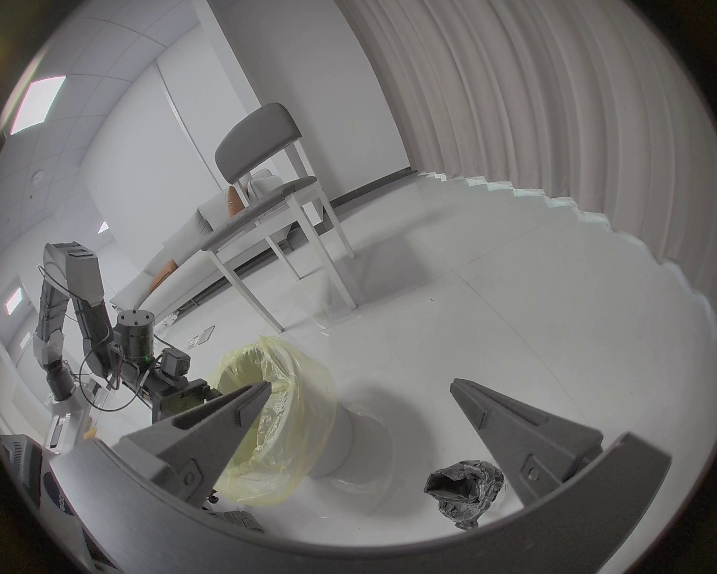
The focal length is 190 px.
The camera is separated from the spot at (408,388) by 395 mm.
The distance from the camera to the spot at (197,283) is 1456 mm.
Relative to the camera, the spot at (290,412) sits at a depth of 202 mm.
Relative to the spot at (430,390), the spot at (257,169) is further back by 1267 mm.
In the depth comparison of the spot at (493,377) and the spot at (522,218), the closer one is the spot at (493,377).
